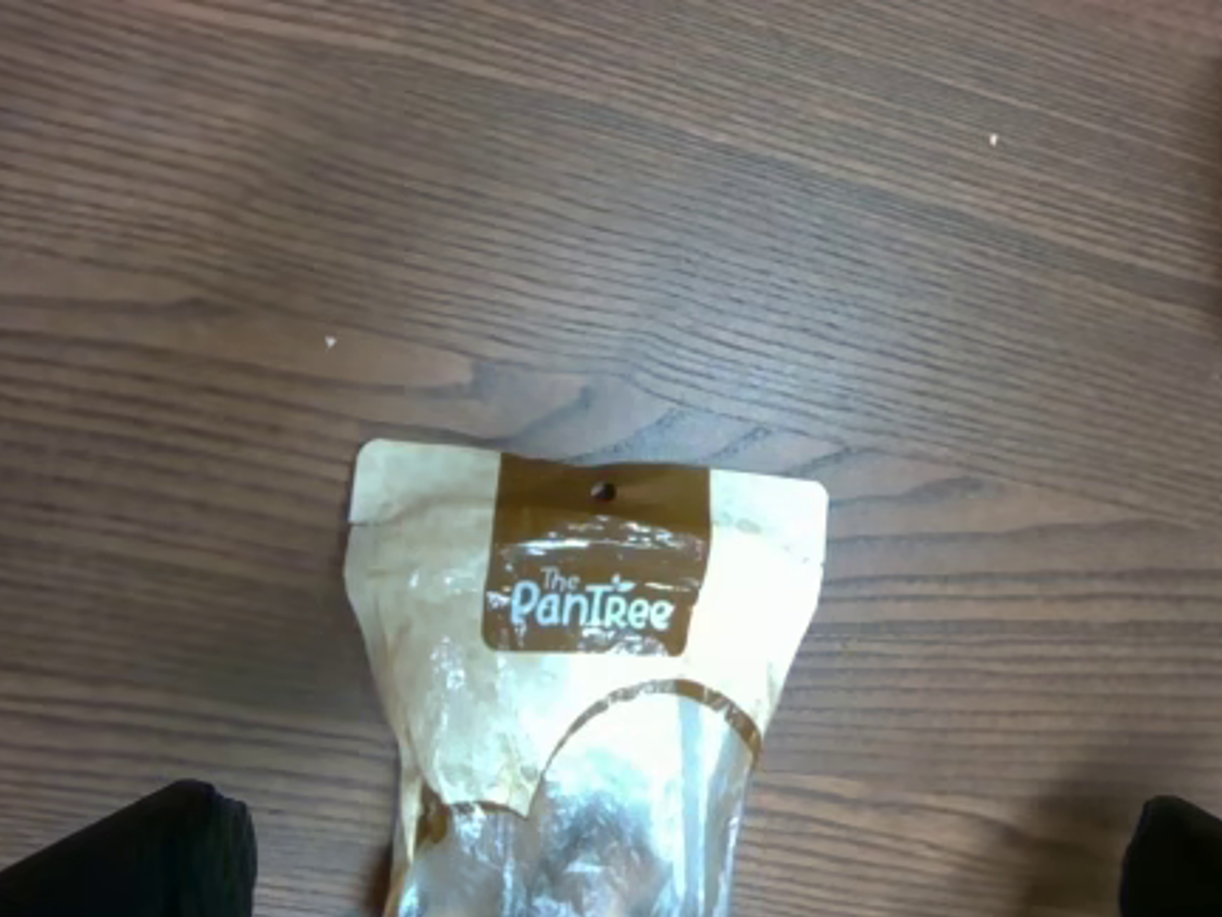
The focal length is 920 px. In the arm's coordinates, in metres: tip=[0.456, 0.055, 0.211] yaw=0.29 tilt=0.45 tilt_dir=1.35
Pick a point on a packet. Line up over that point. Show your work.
Packet: at (584, 595)
Spot straight below the gripper: (531, 580)
Error right in the image ≈ 0.017 m
Error up in the image ≈ -0.006 m
Image right, in the arm's axes = (cos(yaw), sin(yaw)) = (cos(0.29), sin(0.29)) = (0.958, 0.286)
Image up, in the arm's axes = (-sin(yaw), cos(yaw)) = (-0.286, 0.958)
Move = error right × image right + error up × image up = 0.017 × (0.958, 0.286) + (-0.006) × (-0.286, 0.958) = (0.018, -0.001) m
New position = tip + move = (0.456, 0.055) + (0.018, -0.001) = (0.474, 0.054) m
Length of the move = √(0.018² + (-0.001)²) = 0.018 m
Lined up before the move (within 0.02 m)? 0.018 < 0.02, so yes
